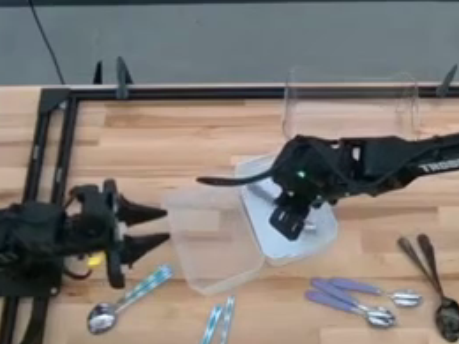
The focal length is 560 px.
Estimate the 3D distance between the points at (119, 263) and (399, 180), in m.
0.418
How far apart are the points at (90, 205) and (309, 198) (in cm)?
33.7
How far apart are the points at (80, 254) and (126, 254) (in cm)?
8.3
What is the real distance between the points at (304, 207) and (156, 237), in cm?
24.5
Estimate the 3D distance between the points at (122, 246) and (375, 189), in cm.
38.4
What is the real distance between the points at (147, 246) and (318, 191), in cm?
28.0
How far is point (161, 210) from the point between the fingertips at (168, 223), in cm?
2.5
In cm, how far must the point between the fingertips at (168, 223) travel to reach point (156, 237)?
3.7
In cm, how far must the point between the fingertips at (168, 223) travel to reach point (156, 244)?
4.1
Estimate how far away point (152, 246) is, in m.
0.881
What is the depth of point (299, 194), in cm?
92.4
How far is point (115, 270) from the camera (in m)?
0.810
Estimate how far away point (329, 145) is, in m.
0.967
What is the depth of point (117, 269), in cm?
81.0
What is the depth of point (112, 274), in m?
0.810
